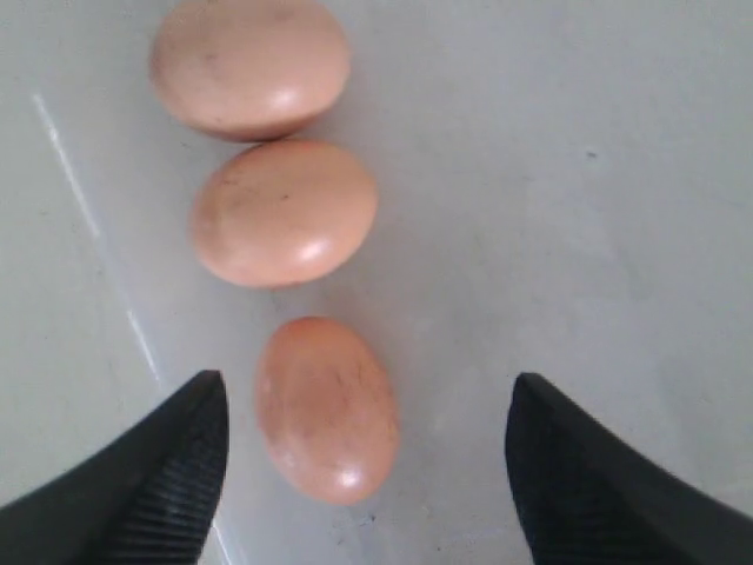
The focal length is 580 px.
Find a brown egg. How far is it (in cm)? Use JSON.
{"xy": [325, 400], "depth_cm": 16.5}
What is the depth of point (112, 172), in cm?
21.4
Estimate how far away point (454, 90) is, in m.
0.18
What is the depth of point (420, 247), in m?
0.20
